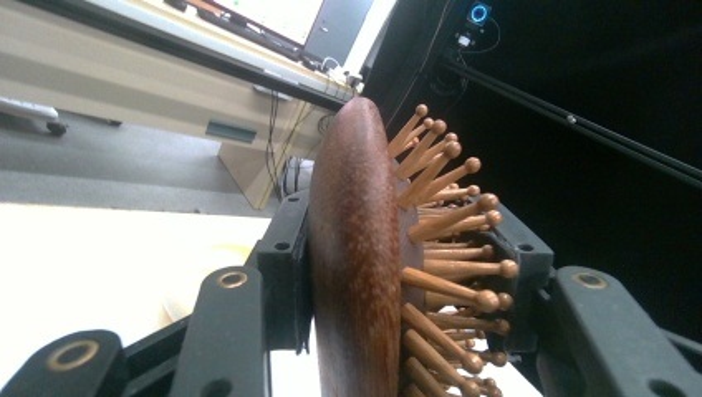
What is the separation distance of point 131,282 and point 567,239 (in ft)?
3.909

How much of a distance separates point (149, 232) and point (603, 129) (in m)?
1.173

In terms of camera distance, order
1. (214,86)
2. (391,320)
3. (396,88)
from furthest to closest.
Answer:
(396,88) → (214,86) → (391,320)

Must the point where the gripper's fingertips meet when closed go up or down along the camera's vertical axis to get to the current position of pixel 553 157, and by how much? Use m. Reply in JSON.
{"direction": "up", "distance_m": 0.138}

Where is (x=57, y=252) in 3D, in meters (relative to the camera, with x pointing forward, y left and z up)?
(0.330, 0.273, -0.051)

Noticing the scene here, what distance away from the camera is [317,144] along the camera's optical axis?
5.813 feet

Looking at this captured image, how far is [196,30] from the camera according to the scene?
119.3 cm

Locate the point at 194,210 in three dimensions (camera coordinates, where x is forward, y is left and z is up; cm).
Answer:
(156.3, 68.1, -5.7)

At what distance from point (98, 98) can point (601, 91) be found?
1.609m

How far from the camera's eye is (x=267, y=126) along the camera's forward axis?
1.579 m

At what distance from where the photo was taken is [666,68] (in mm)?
982

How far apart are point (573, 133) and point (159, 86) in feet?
4.588

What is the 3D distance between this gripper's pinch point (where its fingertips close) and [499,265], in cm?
4.0

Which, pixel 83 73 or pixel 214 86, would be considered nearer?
pixel 83 73

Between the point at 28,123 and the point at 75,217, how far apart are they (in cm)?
159.7

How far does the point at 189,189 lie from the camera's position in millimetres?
1685

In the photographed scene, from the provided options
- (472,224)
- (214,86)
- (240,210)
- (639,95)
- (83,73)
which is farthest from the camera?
(240,210)

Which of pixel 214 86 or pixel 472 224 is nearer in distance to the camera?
pixel 472 224

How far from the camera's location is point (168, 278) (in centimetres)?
36.6

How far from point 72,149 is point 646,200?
2.082 m

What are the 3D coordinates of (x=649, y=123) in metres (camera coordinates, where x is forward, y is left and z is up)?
(0.983, -0.828, 0.207)

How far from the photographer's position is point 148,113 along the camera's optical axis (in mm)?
1296

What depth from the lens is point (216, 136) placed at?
1.489 m

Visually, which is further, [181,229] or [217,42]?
[217,42]

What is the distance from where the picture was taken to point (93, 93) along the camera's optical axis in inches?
46.00

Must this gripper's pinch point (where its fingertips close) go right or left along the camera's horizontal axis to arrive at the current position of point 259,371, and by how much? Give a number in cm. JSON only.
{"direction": "left", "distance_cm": 2.4}

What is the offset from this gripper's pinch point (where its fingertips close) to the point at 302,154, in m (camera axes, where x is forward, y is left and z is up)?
(1.644, 0.246, 0.218)
